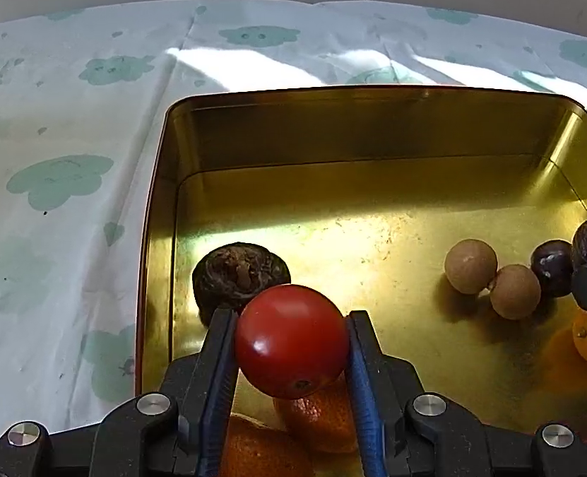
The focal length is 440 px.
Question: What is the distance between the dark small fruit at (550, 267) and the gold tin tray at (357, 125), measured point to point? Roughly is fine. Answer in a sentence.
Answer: My estimate is 12 cm.

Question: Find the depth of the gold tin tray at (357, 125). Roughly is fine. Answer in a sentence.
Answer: The gold tin tray at (357, 125) sits about 22 cm away.

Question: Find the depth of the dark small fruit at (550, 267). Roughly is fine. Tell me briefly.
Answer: Depth: 17 cm.

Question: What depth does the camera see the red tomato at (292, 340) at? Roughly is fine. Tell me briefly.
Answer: Roughly 10 cm.

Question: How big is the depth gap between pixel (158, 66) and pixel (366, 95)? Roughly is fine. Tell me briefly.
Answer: By about 10 cm.

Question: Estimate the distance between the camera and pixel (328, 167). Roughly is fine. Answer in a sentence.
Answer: Its depth is about 24 cm.

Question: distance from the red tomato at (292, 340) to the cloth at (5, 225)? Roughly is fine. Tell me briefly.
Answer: approx 19 cm

